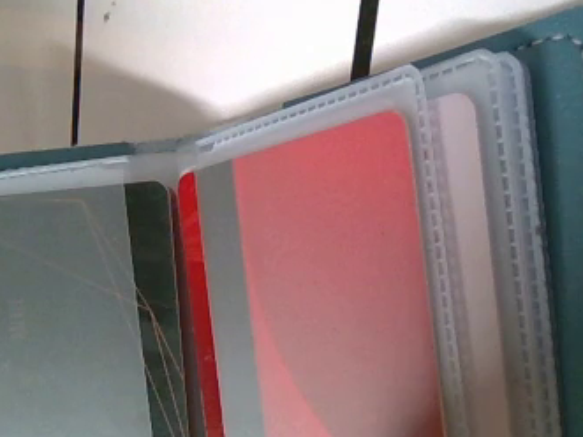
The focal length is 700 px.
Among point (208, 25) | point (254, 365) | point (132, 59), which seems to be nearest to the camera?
point (254, 365)

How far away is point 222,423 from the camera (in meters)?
0.12

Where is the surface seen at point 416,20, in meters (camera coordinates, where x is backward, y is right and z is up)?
(-0.104, 0.018, 0.029)

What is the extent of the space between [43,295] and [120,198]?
24mm

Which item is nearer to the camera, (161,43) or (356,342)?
(356,342)

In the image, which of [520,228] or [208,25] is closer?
[520,228]

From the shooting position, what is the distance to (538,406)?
8.2 cm

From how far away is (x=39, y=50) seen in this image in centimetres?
20.3

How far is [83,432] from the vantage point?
131 millimetres

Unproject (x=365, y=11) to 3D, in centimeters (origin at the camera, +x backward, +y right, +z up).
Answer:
(-11.1, 1.2, 3.2)

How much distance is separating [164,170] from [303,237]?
0.04 meters

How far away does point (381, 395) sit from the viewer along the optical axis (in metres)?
0.10

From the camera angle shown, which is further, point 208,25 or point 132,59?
point 132,59

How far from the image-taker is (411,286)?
0.09 metres

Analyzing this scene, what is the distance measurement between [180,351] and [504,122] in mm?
72

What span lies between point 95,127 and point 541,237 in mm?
128

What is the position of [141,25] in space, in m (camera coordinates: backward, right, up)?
(-0.161, -0.033, 0.042)

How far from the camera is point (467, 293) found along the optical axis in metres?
0.09

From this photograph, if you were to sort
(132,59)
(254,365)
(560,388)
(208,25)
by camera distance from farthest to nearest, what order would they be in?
1. (132,59)
2. (208,25)
3. (254,365)
4. (560,388)

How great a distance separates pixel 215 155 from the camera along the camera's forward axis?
122 mm

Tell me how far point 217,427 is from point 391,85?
6.6 cm

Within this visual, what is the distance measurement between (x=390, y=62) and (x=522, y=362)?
50mm

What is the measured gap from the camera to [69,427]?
0.13 metres
